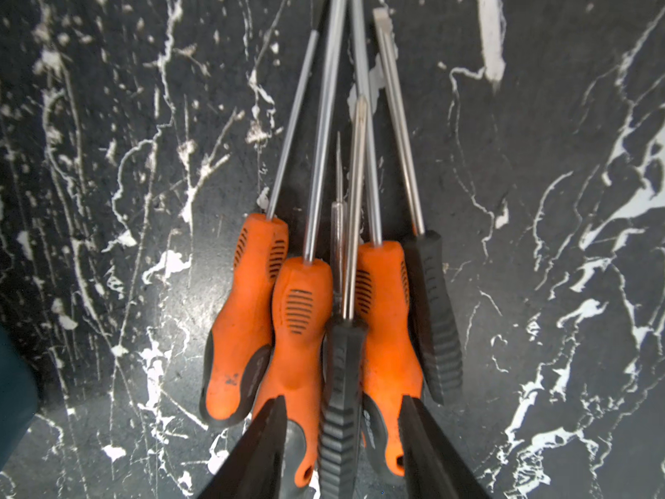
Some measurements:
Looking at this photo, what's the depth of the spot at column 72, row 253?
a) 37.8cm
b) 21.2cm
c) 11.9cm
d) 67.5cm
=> c)
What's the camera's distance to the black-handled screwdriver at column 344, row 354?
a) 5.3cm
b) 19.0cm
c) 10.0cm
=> c)
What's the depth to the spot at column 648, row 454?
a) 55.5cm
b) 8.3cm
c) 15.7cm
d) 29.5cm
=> c)
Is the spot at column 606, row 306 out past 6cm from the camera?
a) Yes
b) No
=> a)
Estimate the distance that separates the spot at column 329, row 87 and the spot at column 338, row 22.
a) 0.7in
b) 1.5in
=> a)
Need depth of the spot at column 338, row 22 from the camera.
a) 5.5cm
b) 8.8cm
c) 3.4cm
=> b)
